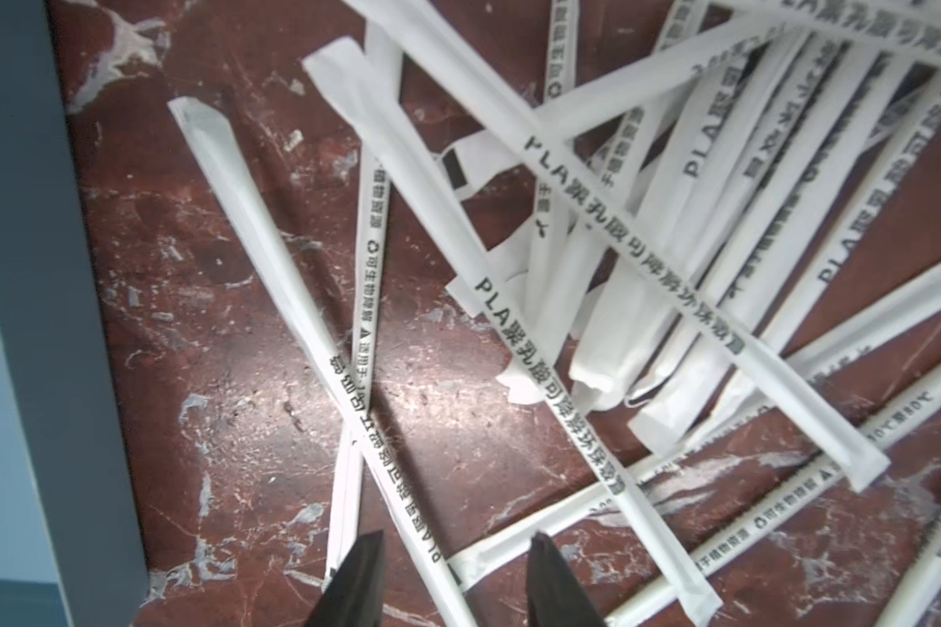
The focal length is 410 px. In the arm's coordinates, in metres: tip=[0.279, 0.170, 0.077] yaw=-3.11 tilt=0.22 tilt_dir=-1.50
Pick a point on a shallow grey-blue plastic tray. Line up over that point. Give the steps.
Shallow grey-blue plastic tray: pixel (1, 277)
Spot straight below the gripper: (455, 414)
Error right in the picture ~ -0.129 m
Error up in the picture ~ 0.054 m
Picture right, in the arm's axes = (cos(yaw), sin(yaw)) = (cos(-3.11), sin(-3.11)) = (-1.000, -0.032)
Picture up, in the arm's axes = (-sin(yaw), cos(yaw)) = (0.032, -1.000)
Move = error right * picture right + error up * picture up = -0.129 * (-1.000, -0.032) + 0.054 * (0.032, -1.000) = (0.131, -0.050) m
Target = tip + move = (0.279, 0.170) + (0.131, -0.050) = (0.410, 0.120) m
Distance to move = sqrt(0.131**2 + (-0.050)**2) = 0.140 m
Lined up before moving (within 0.02 m)? 0.140 >= 0.02, so no
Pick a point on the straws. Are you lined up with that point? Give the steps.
Straws: pixel (591, 209)
Spot straight below the gripper: (455, 414)
Error right in the picture ~ 0.039 m
Error up in the picture ~ 0.072 m
Picture right, in the arm's axes = (cos(yaw), sin(yaw)) = (cos(-3.11), sin(-3.11)) = (-1.000, -0.032)
Picture up, in the arm's axes = (-sin(yaw), cos(yaw)) = (0.032, -1.000)
Move = error right * picture right + error up * picture up = 0.039 * (-1.000, -0.032) + 0.072 * (0.032, -1.000) = (-0.037, -0.073) m
Target = tip + move = (0.279, 0.170) + (-0.037, -0.073) = (0.242, 0.097) m
Distance to move = sqrt((-0.037)**2 + (-0.073)**2) = 0.082 m
Lined up (within 0.02 m)? 0.082 >= 0.02, so no
